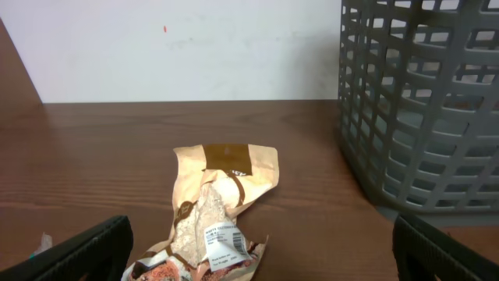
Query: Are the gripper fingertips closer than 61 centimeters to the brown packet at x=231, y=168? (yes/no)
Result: Yes
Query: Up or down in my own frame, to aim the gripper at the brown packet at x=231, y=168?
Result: Down
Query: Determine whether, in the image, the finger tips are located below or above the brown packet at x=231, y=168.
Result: Below
